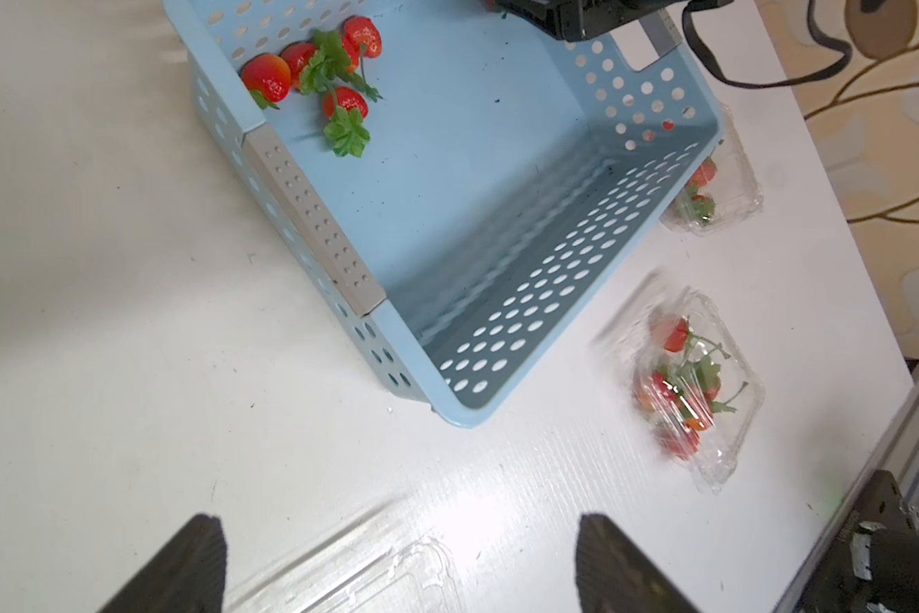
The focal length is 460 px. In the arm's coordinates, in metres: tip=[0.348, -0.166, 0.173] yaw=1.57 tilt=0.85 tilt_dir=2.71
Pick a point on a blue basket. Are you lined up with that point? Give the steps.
Blue basket: at (456, 238)
Spot straight below the gripper: (265, 466)
Gap right in the image ≈ 0.111 m
Gap up in the image ≈ 0.128 m
Image right, in the arm's axes = (cos(yaw), sin(yaw)) = (cos(1.57), sin(1.57)) = (0.001, 1.000)
Image up, in the arm's axes = (-sin(yaw), cos(yaw)) = (-1.000, 0.001)
Move = gap right × image right + gap up × image up = 0.111 × (0.001, 1.000) + 0.128 × (-1.000, 0.001) = (-0.128, 0.111) m
Goal = tip + move = (0.348, -0.166) + (-0.128, 0.111) = (0.220, -0.055) m
Distance to move = √((-0.128)² + 0.111²) = 0.169 m
Lined up (within 0.02 m)? 0.169 ≥ 0.02, so no
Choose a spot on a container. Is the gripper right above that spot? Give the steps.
Container: at (718, 197)
Spot straight below the gripper: (265, 466)
Gap right in the image ≈ 0.339 m
Gap up in the image ≈ 0.183 m
Image right, in the arm's axes = (cos(yaw), sin(yaw)) = (cos(1.57), sin(1.57)) = (0.001, 1.000)
Image up, in the arm's axes = (-sin(yaw), cos(yaw)) = (-1.000, 0.001)
Move = gap right × image right + gap up × image up = 0.339 × (0.001, 1.000) + 0.183 × (-1.000, 0.001) = (-0.183, 0.339) m
Goal = tip + move = (0.348, -0.166) + (-0.183, 0.339) = (0.165, 0.173) m
Distance to move = √((-0.183)² + 0.339²) = 0.385 m
Lined up (within 0.02 m)? 0.385 ≥ 0.02, so no
